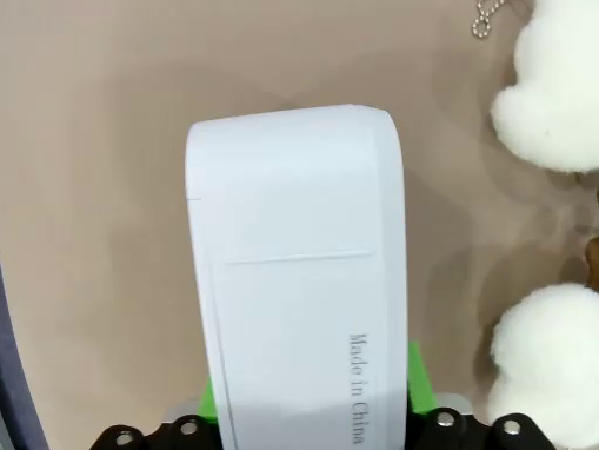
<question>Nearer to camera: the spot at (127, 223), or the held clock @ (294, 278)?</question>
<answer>the held clock @ (294, 278)</answer>
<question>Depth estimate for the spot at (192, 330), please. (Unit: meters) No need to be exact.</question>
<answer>around 0.16 m</answer>
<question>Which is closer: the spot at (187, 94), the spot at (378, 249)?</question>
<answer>the spot at (378, 249)</answer>
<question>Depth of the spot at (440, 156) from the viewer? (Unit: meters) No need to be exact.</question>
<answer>around 0.16 m</answer>
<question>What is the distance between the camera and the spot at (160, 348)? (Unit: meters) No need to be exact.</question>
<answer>around 0.17 m</answer>
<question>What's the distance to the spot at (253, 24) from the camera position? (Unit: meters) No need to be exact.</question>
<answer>around 0.15 m</answer>
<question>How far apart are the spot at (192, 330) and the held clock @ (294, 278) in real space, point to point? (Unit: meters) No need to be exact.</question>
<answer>around 0.09 m</answer>
